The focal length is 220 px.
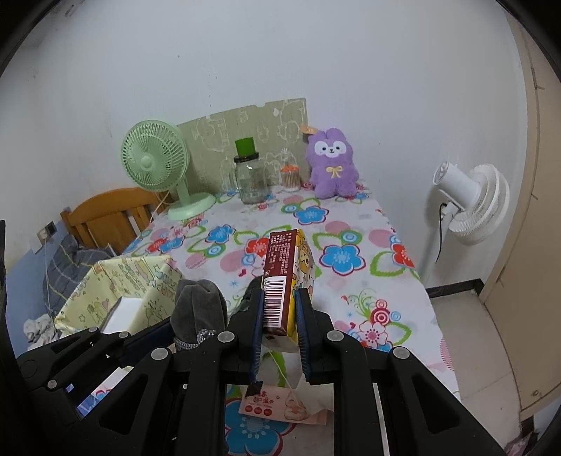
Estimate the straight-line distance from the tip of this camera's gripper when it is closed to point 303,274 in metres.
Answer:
0.023

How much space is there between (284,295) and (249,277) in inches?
10.16

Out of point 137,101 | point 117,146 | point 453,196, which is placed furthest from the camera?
point 117,146

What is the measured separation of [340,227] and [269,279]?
0.356 m

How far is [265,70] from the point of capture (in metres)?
0.509

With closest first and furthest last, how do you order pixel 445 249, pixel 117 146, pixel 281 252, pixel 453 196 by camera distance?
pixel 281 252 < pixel 453 196 < pixel 117 146 < pixel 445 249

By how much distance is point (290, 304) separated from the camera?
0.108m

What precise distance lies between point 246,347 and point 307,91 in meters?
0.684

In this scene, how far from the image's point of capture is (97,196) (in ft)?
2.524

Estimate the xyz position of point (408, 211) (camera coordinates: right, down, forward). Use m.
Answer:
(0.499, -0.111, 0.720)

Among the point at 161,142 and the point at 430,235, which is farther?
the point at 430,235

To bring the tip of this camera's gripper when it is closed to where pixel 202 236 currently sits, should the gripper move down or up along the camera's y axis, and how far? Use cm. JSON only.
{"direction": "up", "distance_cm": 4.5}

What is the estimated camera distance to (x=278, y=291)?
0.114m

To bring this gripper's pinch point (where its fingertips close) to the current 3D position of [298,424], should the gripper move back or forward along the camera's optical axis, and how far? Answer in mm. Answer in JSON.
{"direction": "forward", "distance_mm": 31}

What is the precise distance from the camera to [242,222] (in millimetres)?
533

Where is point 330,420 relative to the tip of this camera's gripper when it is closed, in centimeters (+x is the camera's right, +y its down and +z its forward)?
(5.1, 14.5, 2.8)

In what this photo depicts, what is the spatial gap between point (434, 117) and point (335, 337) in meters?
0.812

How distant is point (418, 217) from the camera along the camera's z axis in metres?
0.728

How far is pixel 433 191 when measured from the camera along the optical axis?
25.91 inches

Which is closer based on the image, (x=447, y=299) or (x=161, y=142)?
(x=161, y=142)

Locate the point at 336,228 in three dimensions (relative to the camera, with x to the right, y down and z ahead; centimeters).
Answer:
(12.1, -2.4, 44.3)

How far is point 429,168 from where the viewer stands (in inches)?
24.16

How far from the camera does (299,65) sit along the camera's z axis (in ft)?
1.606

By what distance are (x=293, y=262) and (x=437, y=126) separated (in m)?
0.786

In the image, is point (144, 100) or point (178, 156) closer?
point (178, 156)

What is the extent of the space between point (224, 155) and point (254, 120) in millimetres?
160

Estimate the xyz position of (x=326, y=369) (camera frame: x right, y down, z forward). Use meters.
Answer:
(0.017, 0.046, 0.066)
